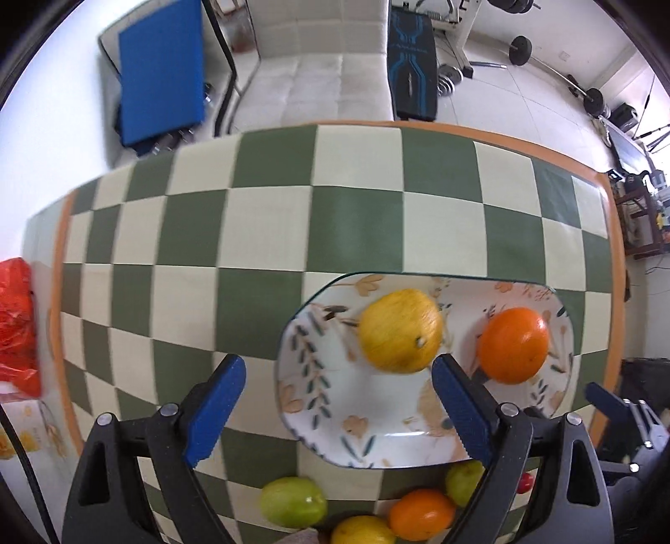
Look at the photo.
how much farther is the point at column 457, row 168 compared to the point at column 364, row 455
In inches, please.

1.3 in.

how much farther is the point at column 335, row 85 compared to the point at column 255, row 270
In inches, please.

13.1 in.

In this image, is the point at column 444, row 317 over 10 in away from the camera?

No.

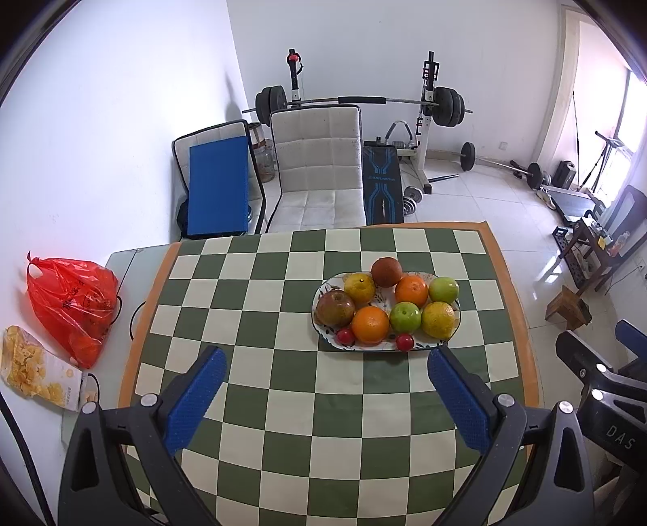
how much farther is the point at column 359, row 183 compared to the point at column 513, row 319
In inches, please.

27.8 in.

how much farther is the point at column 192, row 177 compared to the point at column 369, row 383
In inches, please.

22.3 in.

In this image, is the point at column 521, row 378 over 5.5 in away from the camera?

Yes.

